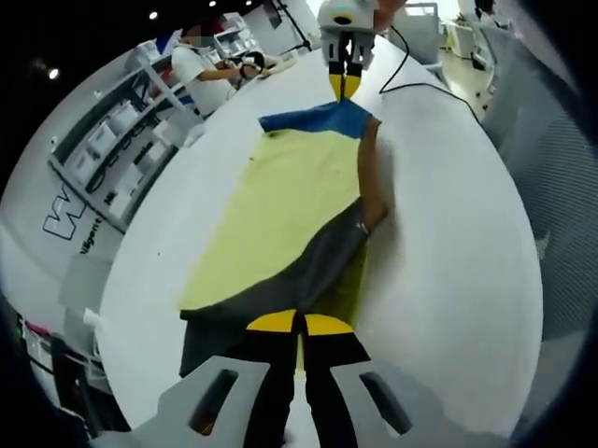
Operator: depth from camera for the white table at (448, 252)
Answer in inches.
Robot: 5.2
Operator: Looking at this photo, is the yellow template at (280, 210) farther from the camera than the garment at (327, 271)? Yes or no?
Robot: yes
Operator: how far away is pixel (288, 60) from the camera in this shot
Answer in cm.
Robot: 134.0
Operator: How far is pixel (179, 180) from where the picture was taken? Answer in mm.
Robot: 536
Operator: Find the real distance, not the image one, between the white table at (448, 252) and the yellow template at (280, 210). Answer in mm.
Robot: 182
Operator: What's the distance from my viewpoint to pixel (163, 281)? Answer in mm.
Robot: 282
